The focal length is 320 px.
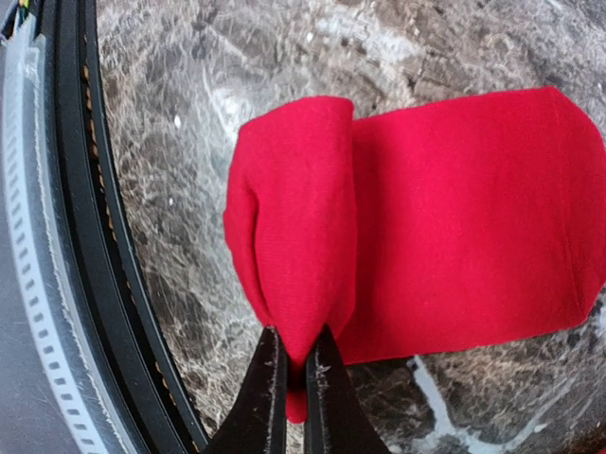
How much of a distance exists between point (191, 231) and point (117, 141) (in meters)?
0.06

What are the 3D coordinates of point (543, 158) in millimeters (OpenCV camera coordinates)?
(77, -21, 78)

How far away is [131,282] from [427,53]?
0.15 metres

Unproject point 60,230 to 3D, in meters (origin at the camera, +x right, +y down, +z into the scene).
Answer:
(-0.132, 0.001, 0.152)

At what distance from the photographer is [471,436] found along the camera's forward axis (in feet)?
0.29

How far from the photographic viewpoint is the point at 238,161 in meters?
0.08

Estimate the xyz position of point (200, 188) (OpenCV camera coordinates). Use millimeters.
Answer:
(-36, -15, 122)

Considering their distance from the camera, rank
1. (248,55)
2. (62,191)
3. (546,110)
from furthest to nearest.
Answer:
(62,191) > (248,55) > (546,110)

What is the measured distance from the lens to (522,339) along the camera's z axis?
8.2 cm

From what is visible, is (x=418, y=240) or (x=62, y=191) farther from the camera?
(x=62, y=191)

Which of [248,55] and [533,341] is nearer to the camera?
[533,341]

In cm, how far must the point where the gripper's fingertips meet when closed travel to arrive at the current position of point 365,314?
2.7

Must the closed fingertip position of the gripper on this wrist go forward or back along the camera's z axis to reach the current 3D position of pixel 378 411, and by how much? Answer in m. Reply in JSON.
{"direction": "forward", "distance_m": 0.021}

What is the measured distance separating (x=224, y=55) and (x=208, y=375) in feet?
0.44

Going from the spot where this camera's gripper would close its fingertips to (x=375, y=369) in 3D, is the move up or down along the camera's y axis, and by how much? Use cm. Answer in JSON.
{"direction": "down", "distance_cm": 1.9}

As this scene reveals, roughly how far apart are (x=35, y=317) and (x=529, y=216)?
262 mm

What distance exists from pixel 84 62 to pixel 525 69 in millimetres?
229

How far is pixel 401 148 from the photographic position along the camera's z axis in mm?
94

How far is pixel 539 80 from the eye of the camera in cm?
8.3

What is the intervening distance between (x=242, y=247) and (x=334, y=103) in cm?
4.1

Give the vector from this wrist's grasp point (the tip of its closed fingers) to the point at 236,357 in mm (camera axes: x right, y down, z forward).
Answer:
(-23, 21, 38)

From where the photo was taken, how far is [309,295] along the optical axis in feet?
0.23

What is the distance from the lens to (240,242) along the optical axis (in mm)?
81

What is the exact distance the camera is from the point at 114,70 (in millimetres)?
141

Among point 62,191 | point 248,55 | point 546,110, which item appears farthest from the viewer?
point 62,191

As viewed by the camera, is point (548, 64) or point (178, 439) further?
point (178, 439)

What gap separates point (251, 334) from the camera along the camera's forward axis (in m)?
0.12
